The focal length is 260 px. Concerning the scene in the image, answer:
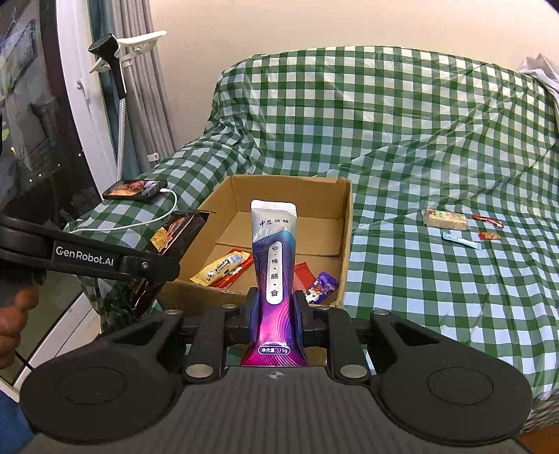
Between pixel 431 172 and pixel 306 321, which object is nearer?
pixel 306 321

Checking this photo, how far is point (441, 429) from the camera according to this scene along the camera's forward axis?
0.03m

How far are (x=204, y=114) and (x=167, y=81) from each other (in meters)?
0.27

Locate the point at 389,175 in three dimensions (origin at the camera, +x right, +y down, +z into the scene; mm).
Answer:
(310, -163, 667)

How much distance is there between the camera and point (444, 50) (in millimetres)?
596

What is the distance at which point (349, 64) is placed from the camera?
0.64 m

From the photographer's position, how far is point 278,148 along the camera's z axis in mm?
808

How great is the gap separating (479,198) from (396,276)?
1.385 feet

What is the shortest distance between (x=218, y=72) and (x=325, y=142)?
57.4 cm

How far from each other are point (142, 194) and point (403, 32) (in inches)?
37.27

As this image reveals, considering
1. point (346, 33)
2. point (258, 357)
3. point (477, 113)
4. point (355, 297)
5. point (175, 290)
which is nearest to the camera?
point (258, 357)

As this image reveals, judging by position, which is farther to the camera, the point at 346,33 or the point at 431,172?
the point at 346,33

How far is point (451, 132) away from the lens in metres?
0.59

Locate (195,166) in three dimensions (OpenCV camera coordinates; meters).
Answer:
(-0.212, -0.174, 0.644)

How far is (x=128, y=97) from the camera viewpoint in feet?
2.46

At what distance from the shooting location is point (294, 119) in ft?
2.50

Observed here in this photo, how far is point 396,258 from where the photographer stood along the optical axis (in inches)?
19.86

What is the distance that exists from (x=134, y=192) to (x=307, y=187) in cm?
38.2

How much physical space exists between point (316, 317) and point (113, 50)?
97.3 cm

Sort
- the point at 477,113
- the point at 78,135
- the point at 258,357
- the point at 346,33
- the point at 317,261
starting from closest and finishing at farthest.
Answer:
the point at 258,357 < the point at 317,261 < the point at 477,113 < the point at 346,33 < the point at 78,135

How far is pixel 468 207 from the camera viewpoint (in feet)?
1.95

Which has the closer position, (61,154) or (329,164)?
(329,164)

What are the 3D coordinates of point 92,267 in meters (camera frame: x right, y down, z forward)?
(-0.105, 0.019, 0.121)
